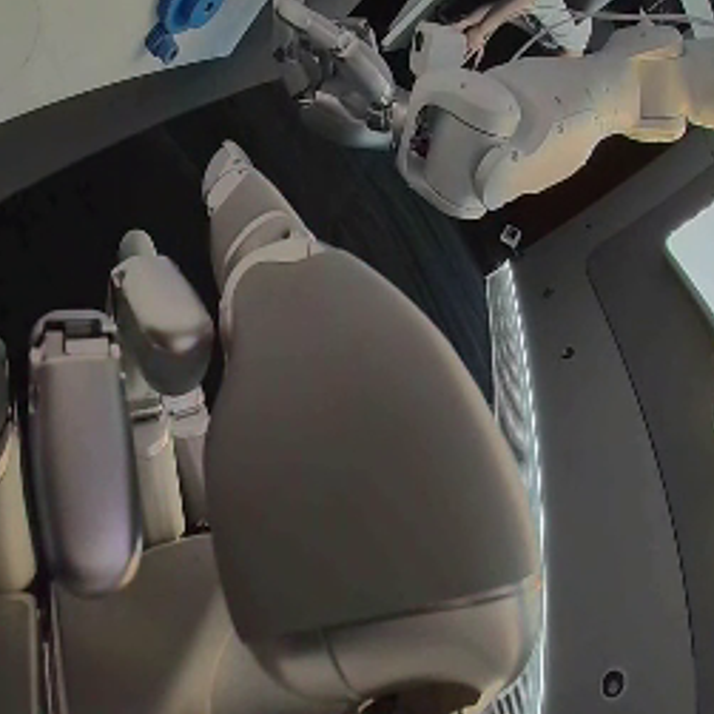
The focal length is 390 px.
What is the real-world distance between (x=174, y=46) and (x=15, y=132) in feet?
0.415

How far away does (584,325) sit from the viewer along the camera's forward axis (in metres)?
1.958

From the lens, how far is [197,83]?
0.359 meters

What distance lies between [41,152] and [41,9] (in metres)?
0.127

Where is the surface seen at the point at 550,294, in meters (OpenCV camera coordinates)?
(1.230, -0.282, 2.312)

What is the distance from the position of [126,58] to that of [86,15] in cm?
7.0

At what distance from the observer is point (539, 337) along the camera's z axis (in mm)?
2171

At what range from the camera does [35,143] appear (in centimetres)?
18.6

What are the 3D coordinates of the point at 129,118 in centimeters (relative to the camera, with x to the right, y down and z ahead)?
(-20.7, -18.3, 28.6)

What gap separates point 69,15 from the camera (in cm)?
12.6

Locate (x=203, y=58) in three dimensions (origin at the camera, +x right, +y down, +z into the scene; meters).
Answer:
(-0.142, -0.241, 0.312)

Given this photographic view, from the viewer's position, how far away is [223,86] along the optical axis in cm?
43.2

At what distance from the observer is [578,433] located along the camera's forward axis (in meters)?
1.618

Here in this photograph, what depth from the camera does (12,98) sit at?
13.0 cm

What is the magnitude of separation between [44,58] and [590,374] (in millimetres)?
2097

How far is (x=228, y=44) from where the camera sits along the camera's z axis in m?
0.337
